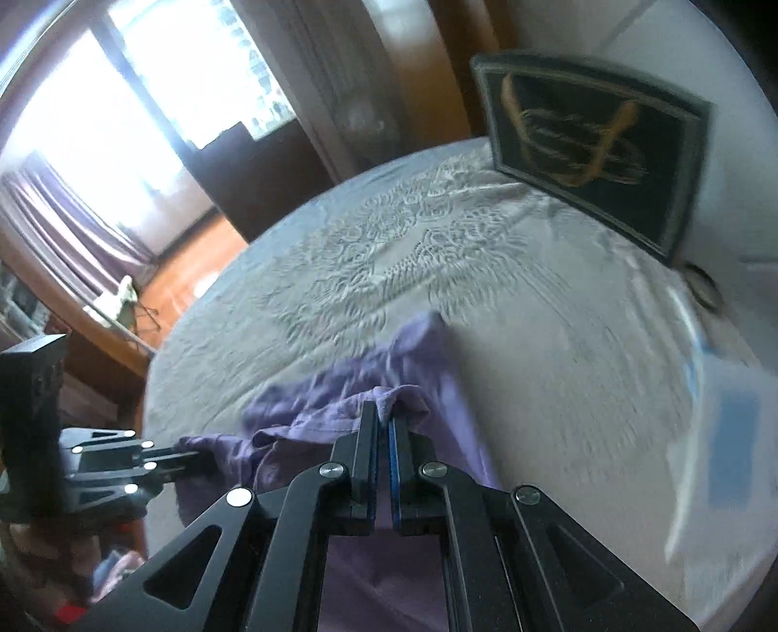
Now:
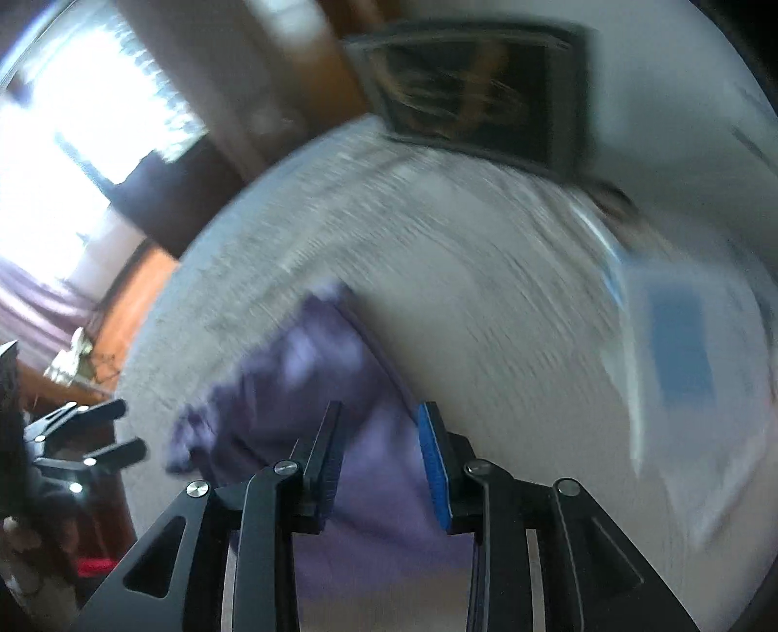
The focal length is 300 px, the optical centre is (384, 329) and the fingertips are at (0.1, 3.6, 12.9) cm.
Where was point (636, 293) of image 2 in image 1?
[710, 389]
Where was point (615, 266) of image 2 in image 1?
[697, 357]
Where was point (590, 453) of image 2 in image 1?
[635, 534]
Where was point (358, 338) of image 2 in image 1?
[443, 372]
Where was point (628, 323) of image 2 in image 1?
[698, 418]
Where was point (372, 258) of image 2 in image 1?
[468, 291]
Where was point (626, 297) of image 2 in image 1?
[701, 391]
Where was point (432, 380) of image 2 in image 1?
[509, 435]
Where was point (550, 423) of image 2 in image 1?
[609, 499]
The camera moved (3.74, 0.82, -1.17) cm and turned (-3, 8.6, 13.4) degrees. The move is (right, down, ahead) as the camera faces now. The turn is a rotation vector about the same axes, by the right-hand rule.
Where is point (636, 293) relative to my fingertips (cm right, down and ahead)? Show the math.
Match in image 1: (710, 389)
Lens distortion: too large to triangulate
Estimated depth ≈ 16.1 cm
Right of the camera ≈ 18.6 cm
Down from the camera ≈ -2.6 cm
Offset = (right, down, depth) − fingertips = (18.6, -2.6, 16.1) − (0.1, 3.6, 12.9) = (18.5, -6.2, 3.2) cm
If I closed now, would that point be between the fingertips? no
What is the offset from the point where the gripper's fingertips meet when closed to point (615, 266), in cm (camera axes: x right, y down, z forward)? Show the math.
Match in image 1: (697, 357)
Lens distortion: too large to triangulate
Estimated depth ≈ 17.4 cm
Right of the camera ≈ 17.5 cm
Down from the camera ≈ -4.8 cm
Offset = (right, down, depth) − fingertips = (17.5, -4.8, 17.4) − (0.1, 3.6, 12.9) = (17.4, -8.4, 4.5) cm
If I closed now, would that point be between the fingertips? no
